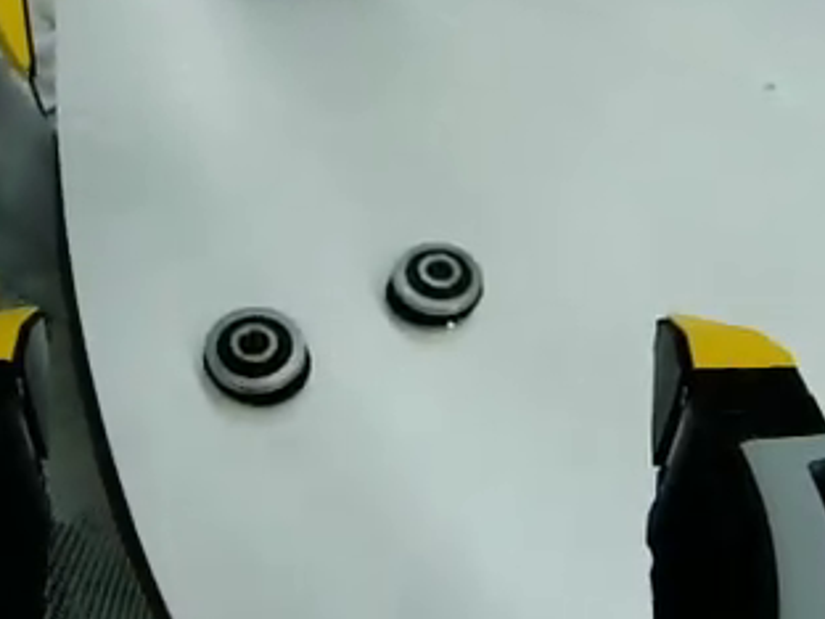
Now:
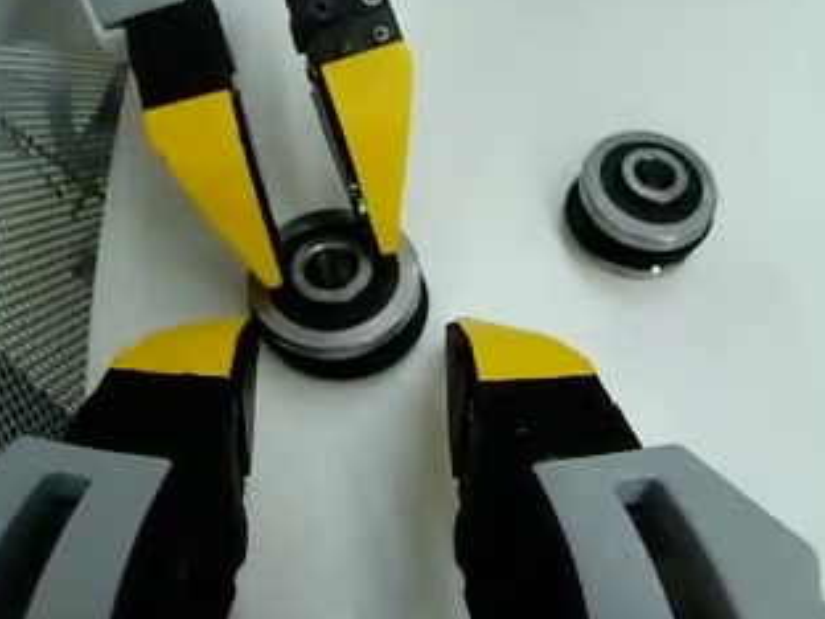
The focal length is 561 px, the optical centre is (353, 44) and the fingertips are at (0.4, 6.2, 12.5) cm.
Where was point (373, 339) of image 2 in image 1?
[279, 382]
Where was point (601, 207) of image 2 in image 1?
[405, 291]
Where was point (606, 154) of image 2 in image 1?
[409, 260]
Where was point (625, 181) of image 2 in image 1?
[420, 276]
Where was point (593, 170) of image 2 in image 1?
[401, 269]
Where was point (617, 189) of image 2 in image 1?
[415, 280]
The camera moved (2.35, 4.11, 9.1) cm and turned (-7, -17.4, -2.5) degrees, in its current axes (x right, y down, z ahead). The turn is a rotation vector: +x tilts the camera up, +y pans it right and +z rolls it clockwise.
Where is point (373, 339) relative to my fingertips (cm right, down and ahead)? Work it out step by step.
Same point in image 1: (279, 382)
Lens distortion: too large to triangulate
Depth ≈ 11.0 cm
Right of the camera ≈ 0.4 cm
Down from the camera ≈ 6.4 cm
From the fingertips = (right, down, depth) - fingertips = (0.4, 6.4, 11.0) - (0.4, 6.2, 12.5) = (0.0, 0.2, -1.5) cm
Between the fingers? yes
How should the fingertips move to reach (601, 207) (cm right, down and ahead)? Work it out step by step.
Same point in image 1: (405, 291)
Lens distortion: too large to triangulate
Depth ≈ 13.1 cm
Right of the camera ≈ 6.4 cm
Down from the camera ≈ 4.2 cm
From the fingertips = (right, down, depth) - fingertips = (6.4, 4.2, 13.1) - (0.4, 6.2, 12.5) = (6.0, -2.0, 0.6) cm
Between the fingers? no
